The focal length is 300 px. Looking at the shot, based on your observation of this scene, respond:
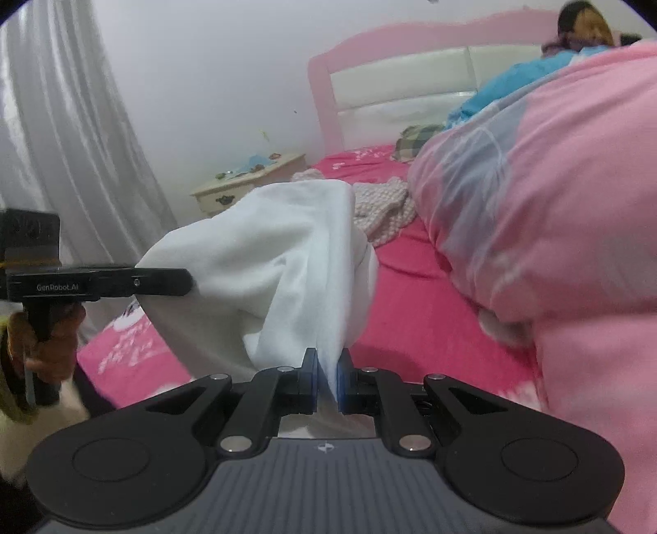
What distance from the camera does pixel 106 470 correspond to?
1.41 inches

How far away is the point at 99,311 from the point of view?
1.208 m

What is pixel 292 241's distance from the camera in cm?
16.0

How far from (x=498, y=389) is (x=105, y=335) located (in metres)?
0.736

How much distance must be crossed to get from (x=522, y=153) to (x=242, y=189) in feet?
4.318

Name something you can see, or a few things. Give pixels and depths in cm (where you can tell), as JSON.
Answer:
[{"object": "white garment", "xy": [279, 263]}, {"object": "bedside cabinet", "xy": [246, 185]}, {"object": "headboard", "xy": [394, 86], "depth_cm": 105.5}]

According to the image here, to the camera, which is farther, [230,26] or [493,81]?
[230,26]

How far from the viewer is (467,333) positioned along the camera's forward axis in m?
0.322

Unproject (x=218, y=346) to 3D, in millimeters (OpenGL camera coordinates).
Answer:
(-68, -43, -181)

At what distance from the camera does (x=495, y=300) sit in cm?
27.5

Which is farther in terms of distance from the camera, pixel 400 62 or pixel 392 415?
pixel 400 62

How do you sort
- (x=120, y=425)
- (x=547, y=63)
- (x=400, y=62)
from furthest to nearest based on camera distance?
(x=400, y=62), (x=547, y=63), (x=120, y=425)

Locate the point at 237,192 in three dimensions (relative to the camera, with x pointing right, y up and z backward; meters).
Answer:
(-0.418, 0.400, -1.369)

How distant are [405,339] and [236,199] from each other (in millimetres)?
1261

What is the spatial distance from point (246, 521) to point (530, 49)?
1.306 meters

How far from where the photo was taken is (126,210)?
4.173 ft

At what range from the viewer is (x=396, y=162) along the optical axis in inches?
38.48

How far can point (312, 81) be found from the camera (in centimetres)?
122.4
